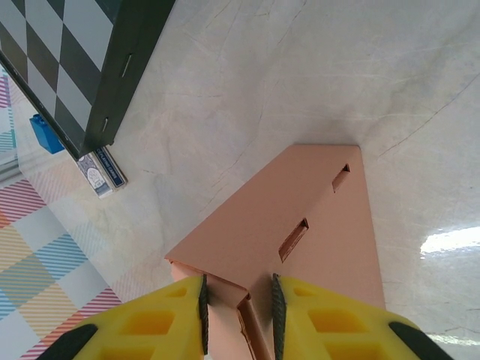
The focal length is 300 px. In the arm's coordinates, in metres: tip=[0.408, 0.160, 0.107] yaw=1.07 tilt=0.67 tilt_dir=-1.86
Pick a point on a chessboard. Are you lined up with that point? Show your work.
Chessboard: at (76, 55)
Where the gripper would land if it went straight down: (241, 292)
Error right in the image ~ -0.181 m
Error up in the image ~ 0.043 m
Image right, in the arm's axes = (cos(yaw), sin(yaw)) = (cos(1.07), sin(1.07)) = (0.480, 0.877)
Image up, in the arm's axes = (-sin(yaw), cos(yaw)) = (-0.877, 0.480)
Move = error right * image right + error up * image up = -0.181 * (0.480, 0.877) + 0.043 * (-0.877, 0.480) = (-0.125, -0.138) m
New position = tip + move = (0.408, 0.160) + (-0.125, -0.138) = (0.283, 0.022) m
Length of the move = sqrt((-0.125)**2 + (-0.138)**2) = 0.186 m
Lined up (within 0.02 m)? 0.186 >= 0.02, so no
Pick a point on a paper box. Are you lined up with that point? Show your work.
Paper box: at (297, 221)
Where the gripper would land if it went straight down: (241, 292)
Error right in the image ~ 0.002 m
Error up in the image ~ 0.010 m
Image right, in the arm's axes = (cos(yaw), sin(yaw)) = (cos(1.07), sin(1.07)) = (0.480, 0.877)
Image up, in the arm's axes = (-sin(yaw), cos(yaw)) = (-0.877, 0.480)
Move = error right * image right + error up * image up = 0.002 * (0.480, 0.877) + 0.010 * (-0.877, 0.480) = (-0.008, 0.007) m
New position = tip + move = (0.408, 0.160) + (-0.008, 0.007) = (0.400, 0.167) m
Length of the move = sqrt((-0.008)**2 + 0.007**2) = 0.011 m
Lined up (within 0.02 m)? 0.011 < 0.02, so yes
